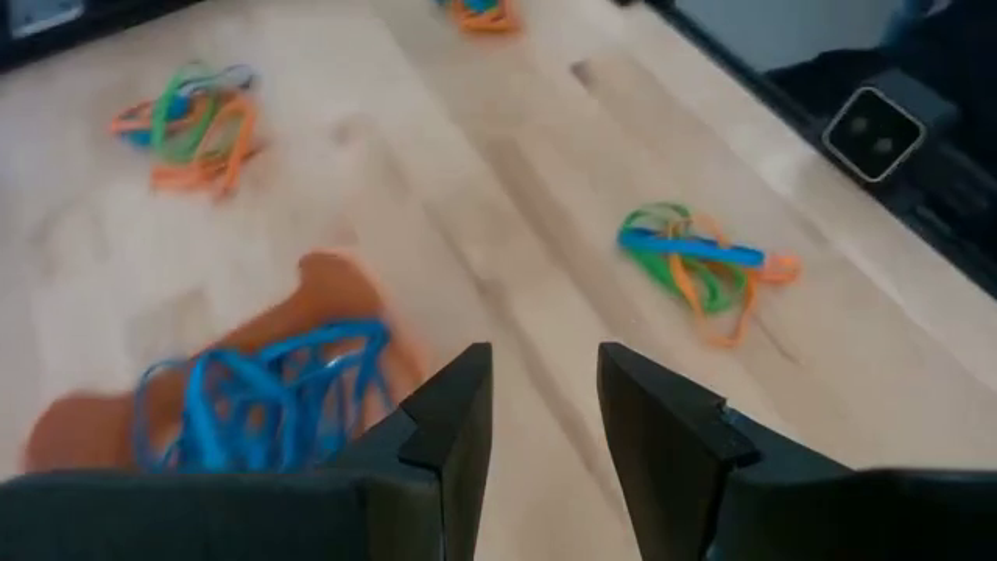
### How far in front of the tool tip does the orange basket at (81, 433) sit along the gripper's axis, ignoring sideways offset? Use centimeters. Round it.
About 8 centimetres.

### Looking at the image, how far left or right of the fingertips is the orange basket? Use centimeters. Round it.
Left: 19 centimetres.

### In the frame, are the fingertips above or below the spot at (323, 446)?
Above.

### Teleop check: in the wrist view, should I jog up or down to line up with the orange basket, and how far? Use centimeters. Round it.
Down: 8 centimetres.

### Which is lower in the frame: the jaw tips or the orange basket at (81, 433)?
The orange basket at (81, 433).

